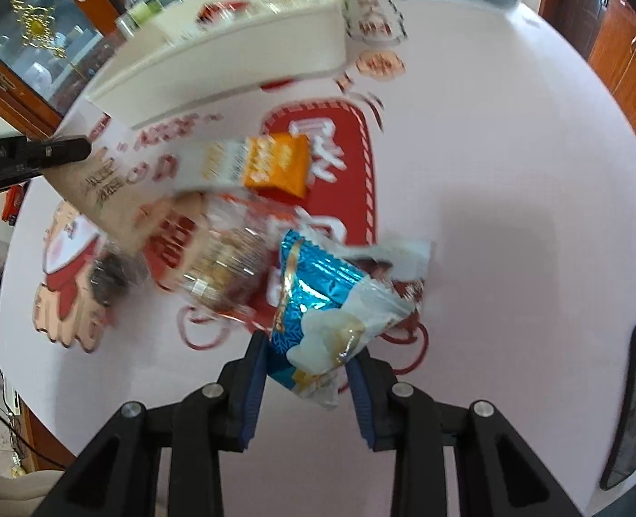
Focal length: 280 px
Input: For this image, determine the depth of the blue-and-white packet @ x=328, y=312. [mm]
Output: Roughly 90 mm
Input: i need the depth for the point at x=473, y=222
[mm]
Output: Roughly 169 mm
Input: In this photo, does the point at x=448, y=137 lie less than 100 mm from the point the shot was taken from? True or false?
Output: False
Input: Could you estimate how much farther the point at x=221, y=99 is from the camera than the point at x=273, y=40 (mm)?
Output: Roughly 63 mm
Input: What distance separates the point at x=152, y=285 from the camera (mm)?
Output: Roughly 198 mm
Input: Nearer to camera: the point at x=148, y=231, or the point at x=104, y=225?
Output: The point at x=104, y=225
Input: Calculate the distance from the blue-and-white packet @ x=328, y=312 to the point at x=148, y=231. [mm]
Output: Roughly 151 mm
